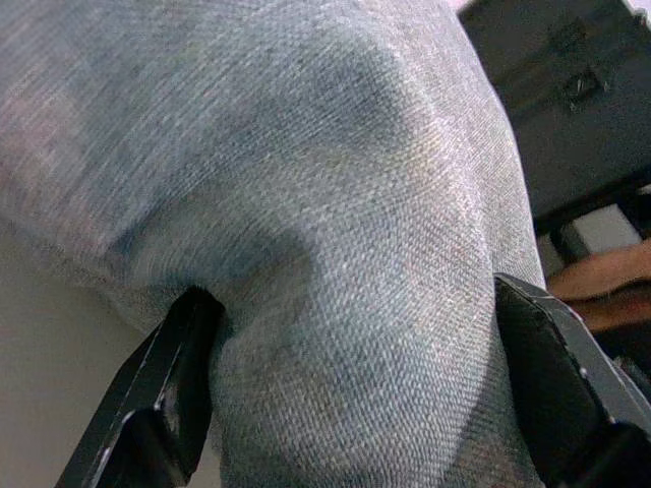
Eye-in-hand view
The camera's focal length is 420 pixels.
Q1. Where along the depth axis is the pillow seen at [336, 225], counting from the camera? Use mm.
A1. Its depth is about 66 millimetres.

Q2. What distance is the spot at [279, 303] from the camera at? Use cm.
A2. Depth: 6.8 centimetres.

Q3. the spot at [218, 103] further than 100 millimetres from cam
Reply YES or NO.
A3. NO.

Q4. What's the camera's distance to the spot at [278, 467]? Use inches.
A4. 2.7 inches from the camera.

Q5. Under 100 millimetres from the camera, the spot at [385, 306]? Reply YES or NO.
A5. YES.

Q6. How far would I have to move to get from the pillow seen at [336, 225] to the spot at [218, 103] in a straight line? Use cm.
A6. ~2.6 centimetres

